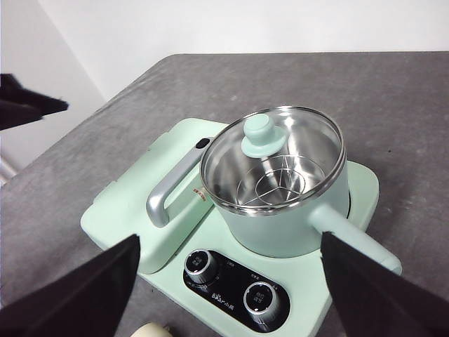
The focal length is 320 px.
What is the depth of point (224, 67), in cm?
88.5
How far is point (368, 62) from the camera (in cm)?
67.3
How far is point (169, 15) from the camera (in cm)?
97.8
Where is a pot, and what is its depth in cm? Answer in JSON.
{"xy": [273, 171], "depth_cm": 36.7}
